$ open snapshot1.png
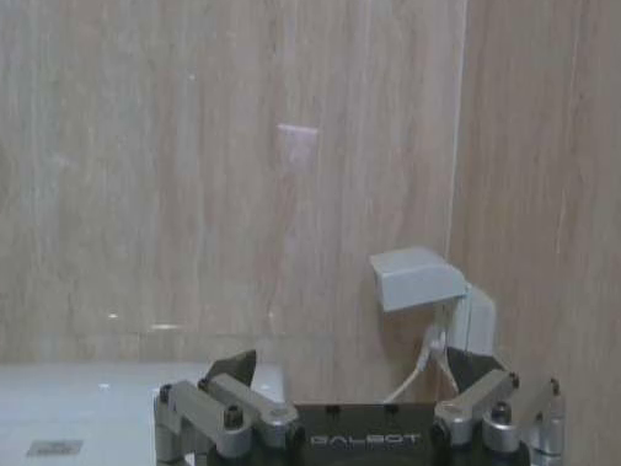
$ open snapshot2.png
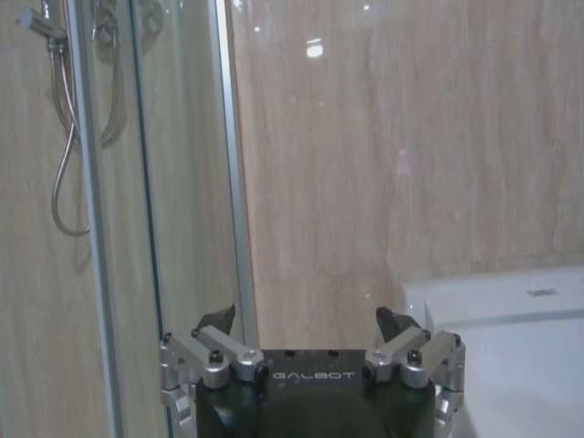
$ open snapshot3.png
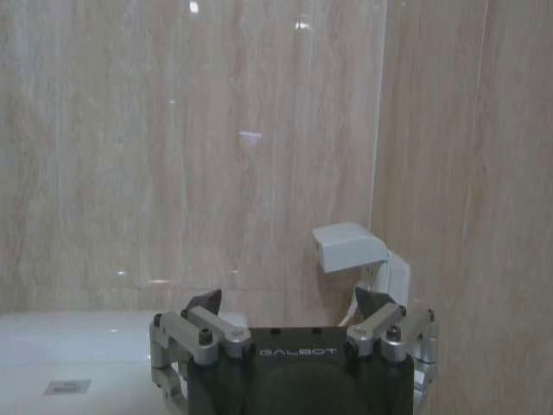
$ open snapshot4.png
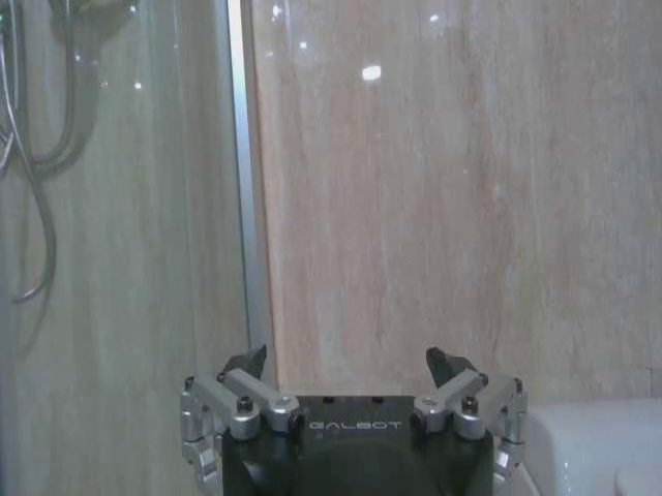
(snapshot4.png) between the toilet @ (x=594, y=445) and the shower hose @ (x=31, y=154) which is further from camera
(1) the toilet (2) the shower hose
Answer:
(2) the shower hose
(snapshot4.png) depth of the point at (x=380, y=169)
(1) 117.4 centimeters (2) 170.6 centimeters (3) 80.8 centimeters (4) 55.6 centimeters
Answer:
(4) 55.6 centimeters
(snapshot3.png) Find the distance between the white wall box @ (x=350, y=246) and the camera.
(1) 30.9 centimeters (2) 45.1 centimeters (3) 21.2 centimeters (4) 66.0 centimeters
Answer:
(2) 45.1 centimeters
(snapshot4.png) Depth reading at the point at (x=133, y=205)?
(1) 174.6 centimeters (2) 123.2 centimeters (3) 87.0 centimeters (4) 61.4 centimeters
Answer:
(4) 61.4 centimeters
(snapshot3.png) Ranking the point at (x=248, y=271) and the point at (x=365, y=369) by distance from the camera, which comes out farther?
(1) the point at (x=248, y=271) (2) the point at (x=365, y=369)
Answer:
(1) the point at (x=248, y=271)
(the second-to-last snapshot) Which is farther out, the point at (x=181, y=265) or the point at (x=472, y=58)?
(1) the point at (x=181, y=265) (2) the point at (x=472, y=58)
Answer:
(1) the point at (x=181, y=265)
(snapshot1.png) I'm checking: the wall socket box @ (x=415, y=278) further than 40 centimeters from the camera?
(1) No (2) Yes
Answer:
(2) Yes
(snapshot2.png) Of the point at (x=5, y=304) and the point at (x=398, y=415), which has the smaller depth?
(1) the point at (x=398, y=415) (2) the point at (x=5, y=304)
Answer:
(1) the point at (x=398, y=415)
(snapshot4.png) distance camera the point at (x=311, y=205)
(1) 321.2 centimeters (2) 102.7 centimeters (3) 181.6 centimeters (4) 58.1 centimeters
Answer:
(4) 58.1 centimeters
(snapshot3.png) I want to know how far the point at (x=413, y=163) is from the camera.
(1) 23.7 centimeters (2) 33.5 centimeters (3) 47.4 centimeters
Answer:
(3) 47.4 centimeters
